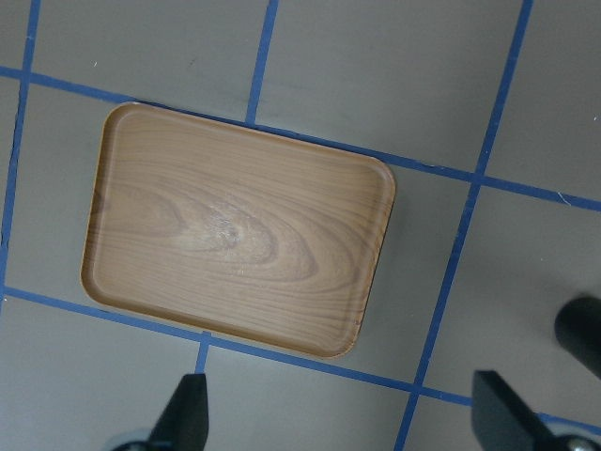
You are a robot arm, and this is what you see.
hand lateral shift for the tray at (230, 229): 3.7 inches left
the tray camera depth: 18.6 inches
